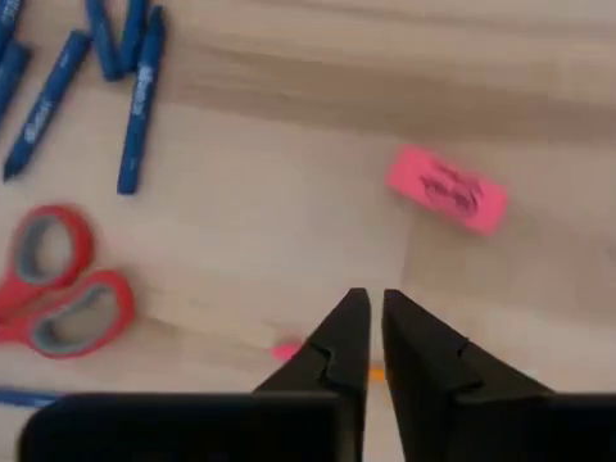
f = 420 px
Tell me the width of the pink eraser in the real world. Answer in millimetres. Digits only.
19

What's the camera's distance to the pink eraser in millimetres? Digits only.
179

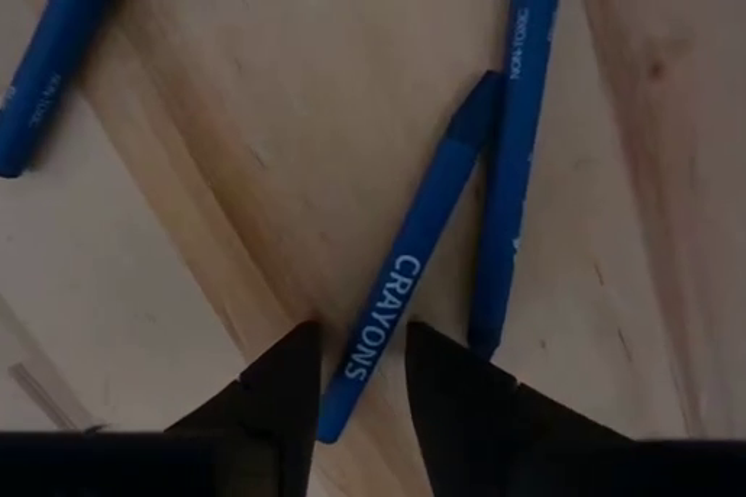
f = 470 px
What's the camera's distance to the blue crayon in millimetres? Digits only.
94

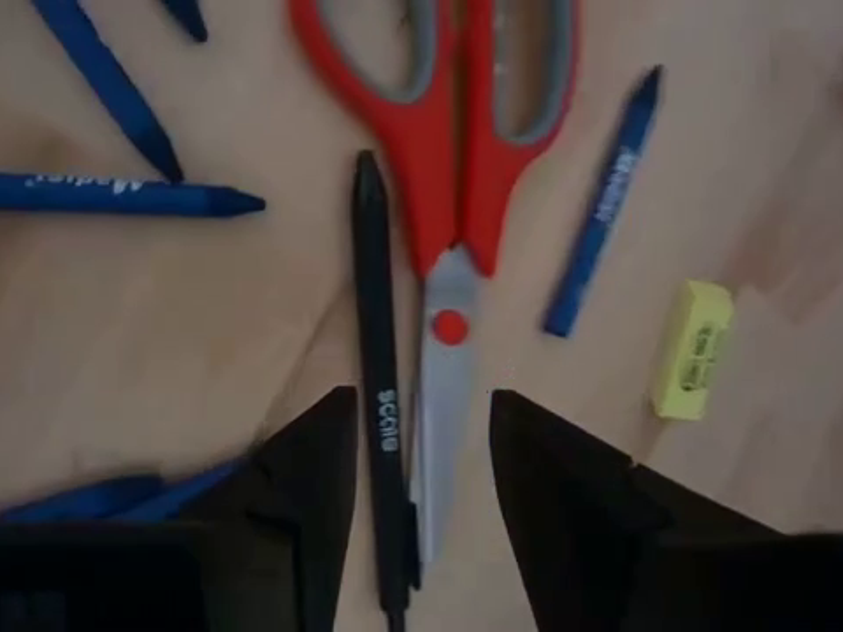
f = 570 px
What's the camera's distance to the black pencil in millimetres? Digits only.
160

